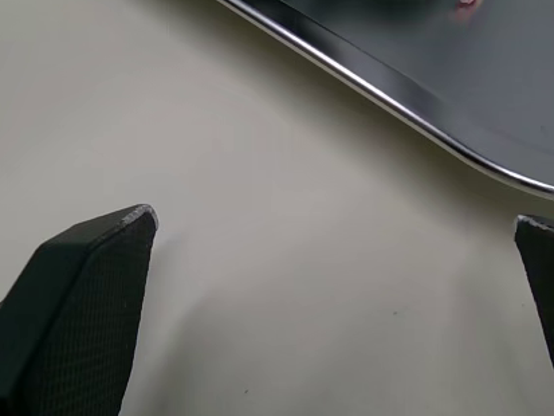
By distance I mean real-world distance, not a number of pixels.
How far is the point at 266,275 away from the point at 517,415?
0.058 m

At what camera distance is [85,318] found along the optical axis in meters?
0.072

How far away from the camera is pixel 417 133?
0.481 feet

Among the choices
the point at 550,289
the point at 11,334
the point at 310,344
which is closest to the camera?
the point at 11,334

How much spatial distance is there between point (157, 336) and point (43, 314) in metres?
0.048

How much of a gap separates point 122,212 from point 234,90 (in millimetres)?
69

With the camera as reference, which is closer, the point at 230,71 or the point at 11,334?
the point at 11,334

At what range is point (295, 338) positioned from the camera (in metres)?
0.111

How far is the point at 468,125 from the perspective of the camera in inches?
4.74

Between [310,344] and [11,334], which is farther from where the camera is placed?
[310,344]

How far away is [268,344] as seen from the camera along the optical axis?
11.1 cm

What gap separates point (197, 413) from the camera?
0.335ft

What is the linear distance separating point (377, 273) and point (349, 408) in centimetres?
3.1

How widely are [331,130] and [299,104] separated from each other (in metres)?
0.014

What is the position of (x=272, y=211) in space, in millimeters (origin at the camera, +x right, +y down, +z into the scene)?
(-1, 1, 130)

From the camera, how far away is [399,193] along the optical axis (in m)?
0.134

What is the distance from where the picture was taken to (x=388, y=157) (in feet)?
0.463

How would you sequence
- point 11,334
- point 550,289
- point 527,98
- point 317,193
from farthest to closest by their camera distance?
1. point 527,98
2. point 317,193
3. point 550,289
4. point 11,334

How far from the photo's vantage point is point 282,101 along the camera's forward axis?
154 millimetres

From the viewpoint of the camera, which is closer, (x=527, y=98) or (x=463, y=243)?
(x=463, y=243)

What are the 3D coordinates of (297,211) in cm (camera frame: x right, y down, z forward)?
(0.5, 0.1, 13.0)

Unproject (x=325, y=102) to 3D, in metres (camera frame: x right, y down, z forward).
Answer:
(0.014, -0.031, 0.154)

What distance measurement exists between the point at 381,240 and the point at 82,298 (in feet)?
0.244
